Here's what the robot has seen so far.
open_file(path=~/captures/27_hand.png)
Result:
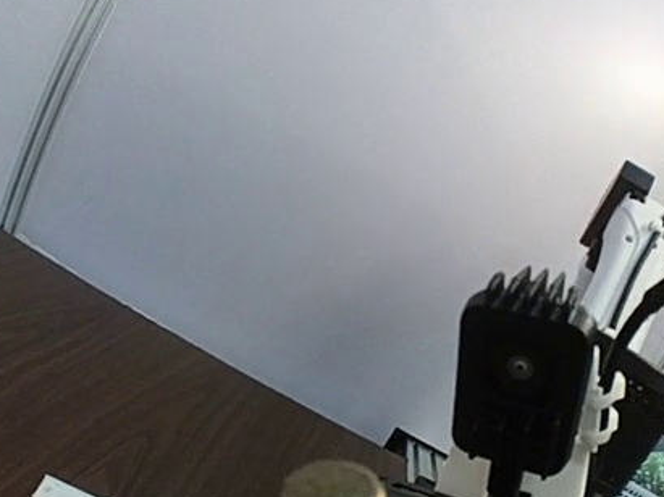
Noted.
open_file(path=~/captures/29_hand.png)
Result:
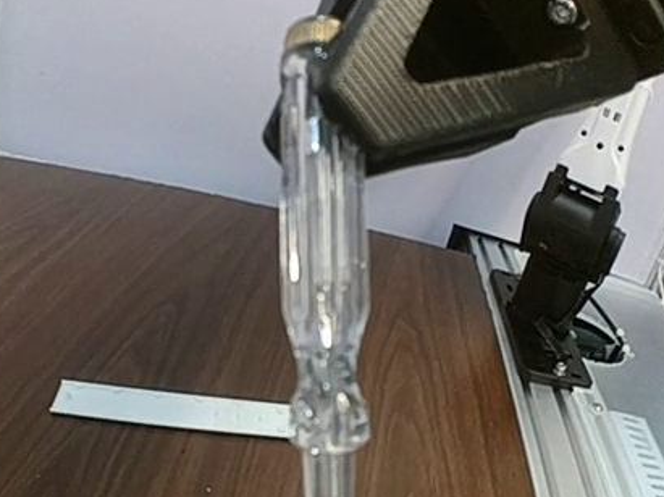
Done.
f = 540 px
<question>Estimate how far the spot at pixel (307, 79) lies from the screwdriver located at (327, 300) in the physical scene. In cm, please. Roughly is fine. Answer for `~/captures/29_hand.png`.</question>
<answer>4</answer>
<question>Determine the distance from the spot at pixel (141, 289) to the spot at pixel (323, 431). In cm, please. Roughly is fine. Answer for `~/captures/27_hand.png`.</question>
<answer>35</answer>
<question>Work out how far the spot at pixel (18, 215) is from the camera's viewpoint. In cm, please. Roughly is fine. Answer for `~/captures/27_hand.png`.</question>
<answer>79</answer>
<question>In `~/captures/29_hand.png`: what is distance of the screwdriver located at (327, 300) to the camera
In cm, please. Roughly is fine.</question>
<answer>8</answer>
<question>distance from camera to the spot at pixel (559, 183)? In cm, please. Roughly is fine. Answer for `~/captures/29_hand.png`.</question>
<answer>43</answer>
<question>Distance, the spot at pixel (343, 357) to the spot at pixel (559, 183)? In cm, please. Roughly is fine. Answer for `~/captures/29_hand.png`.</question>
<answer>41</answer>
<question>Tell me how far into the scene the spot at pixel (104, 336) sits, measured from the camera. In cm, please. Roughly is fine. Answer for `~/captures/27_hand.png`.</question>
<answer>61</answer>
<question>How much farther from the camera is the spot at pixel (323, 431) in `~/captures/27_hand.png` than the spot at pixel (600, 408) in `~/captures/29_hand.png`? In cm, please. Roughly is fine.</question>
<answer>26</answer>
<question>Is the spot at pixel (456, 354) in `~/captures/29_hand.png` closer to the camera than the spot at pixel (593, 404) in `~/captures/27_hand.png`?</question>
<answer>No.</answer>
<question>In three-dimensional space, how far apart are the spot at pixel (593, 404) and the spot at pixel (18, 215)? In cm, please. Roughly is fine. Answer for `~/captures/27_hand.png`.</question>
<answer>88</answer>
